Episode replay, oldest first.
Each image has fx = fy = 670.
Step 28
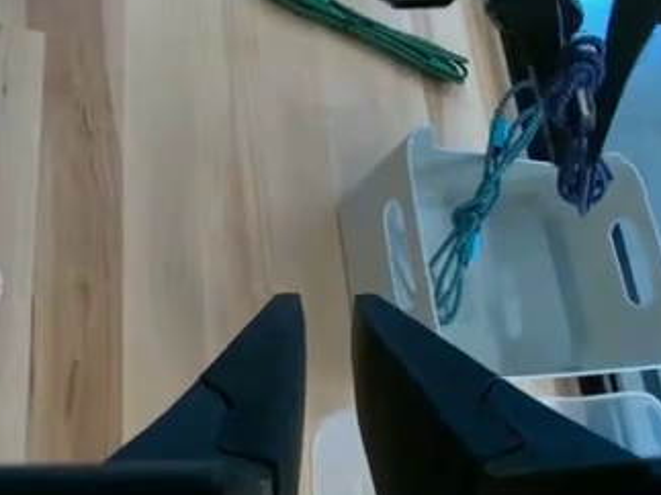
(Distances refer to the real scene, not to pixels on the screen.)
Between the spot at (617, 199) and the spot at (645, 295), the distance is 6.6cm.
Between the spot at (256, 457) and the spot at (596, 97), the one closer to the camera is the spot at (256, 457).
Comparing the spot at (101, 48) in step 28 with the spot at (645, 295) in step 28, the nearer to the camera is the spot at (101, 48) in step 28.
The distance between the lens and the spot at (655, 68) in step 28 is 236.7cm.
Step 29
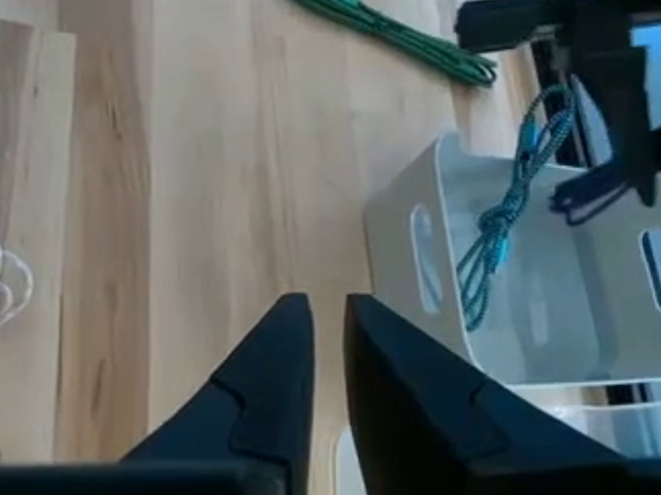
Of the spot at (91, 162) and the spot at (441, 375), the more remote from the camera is the spot at (91, 162).
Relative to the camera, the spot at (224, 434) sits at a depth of 6.2cm.
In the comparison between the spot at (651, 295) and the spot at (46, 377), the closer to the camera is the spot at (46, 377).
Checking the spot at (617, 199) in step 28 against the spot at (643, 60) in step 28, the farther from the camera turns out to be the spot at (643, 60) in step 28.
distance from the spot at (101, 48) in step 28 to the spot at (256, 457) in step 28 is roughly 35.4cm
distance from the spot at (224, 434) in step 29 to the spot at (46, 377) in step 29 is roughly 27.1cm
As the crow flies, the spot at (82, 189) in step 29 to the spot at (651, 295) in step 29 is 36.1cm.
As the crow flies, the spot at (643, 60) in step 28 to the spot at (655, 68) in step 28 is 5.9cm.
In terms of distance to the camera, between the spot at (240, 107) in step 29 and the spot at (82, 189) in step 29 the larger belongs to the spot at (240, 107) in step 29.
